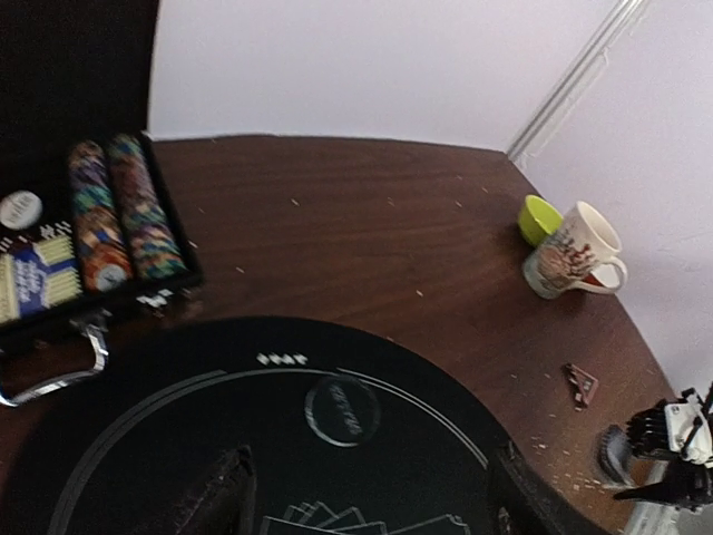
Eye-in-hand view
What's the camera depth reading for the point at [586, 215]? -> 487 mm
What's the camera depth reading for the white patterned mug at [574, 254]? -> 464 mm
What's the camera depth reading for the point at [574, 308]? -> 563 mm
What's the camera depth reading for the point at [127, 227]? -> 271 mm
